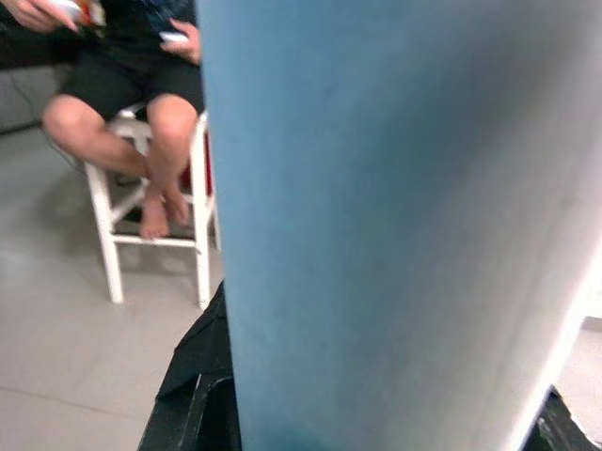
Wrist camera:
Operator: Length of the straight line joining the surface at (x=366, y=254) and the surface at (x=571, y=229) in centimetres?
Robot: 2.7 cm
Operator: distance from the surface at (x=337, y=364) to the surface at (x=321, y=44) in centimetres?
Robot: 4.4 cm
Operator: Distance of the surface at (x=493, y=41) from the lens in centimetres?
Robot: 4.4 cm
